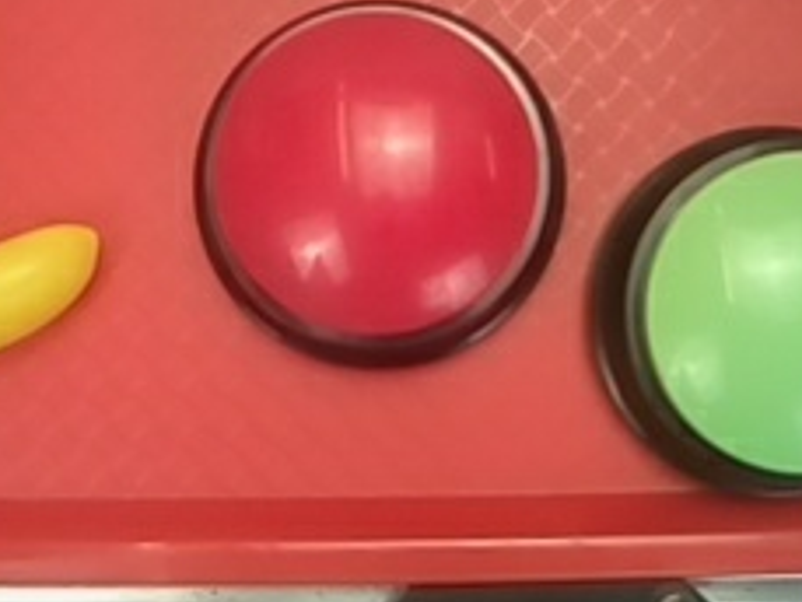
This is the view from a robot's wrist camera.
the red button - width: 0.08m
